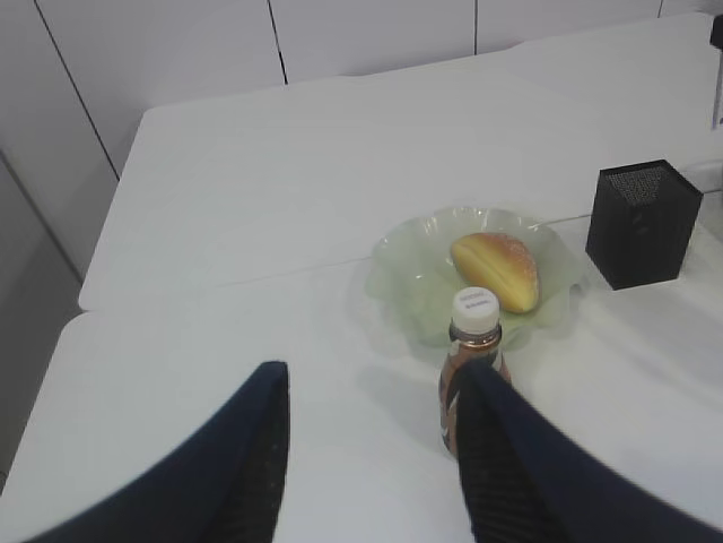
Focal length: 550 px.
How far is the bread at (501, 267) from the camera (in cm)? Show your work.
Real size ≈ 10.0 cm
Edges: (461, 238), (538, 294)
Apparent size = √((538 - 461)² + (294 - 238)²) = 95 px
Depth = focal length · real size / apparent size = 550 · 10.0 / 95 = 57.9 cm
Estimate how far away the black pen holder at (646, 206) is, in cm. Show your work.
Real size ≈ 13.2 cm
Edges: (630, 286), (655, 161)
Apparent size = √((655 - 630)² + (286 - 161)²) = 127 px
Depth = focal length · real size / apparent size = 550 · 13.2 / 127 = 57.2 cm
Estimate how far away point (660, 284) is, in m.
0.589
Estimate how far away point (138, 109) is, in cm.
114.1
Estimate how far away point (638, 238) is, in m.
0.549
